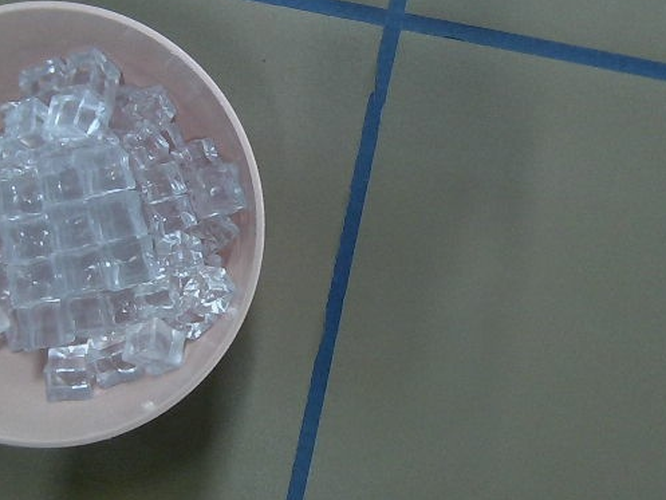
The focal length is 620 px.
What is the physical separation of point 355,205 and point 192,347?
129mm

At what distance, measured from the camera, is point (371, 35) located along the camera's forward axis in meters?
0.375

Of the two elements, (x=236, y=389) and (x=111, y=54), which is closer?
(x=111, y=54)

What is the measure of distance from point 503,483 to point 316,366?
0.132 meters

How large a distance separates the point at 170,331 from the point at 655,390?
0.286 meters

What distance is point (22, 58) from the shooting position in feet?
0.998

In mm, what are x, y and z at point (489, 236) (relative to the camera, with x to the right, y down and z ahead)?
(93, -8, 376)

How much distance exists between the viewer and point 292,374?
0.372 metres

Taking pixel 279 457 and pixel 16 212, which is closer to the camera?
pixel 16 212

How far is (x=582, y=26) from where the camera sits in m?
0.378

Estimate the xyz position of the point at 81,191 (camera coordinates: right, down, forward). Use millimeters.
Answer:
(-128, -30, 310)

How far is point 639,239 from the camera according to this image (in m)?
0.378

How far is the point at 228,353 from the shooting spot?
370mm

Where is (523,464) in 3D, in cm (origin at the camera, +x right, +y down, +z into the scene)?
(11.4, 12.9, 37.5)

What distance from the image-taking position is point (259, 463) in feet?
1.216

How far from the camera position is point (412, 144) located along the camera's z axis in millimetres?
375

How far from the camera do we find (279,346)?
1.219 ft

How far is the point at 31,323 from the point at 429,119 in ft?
0.822

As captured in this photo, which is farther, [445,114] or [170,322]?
[445,114]

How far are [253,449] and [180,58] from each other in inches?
8.98

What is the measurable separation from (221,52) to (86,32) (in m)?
0.096
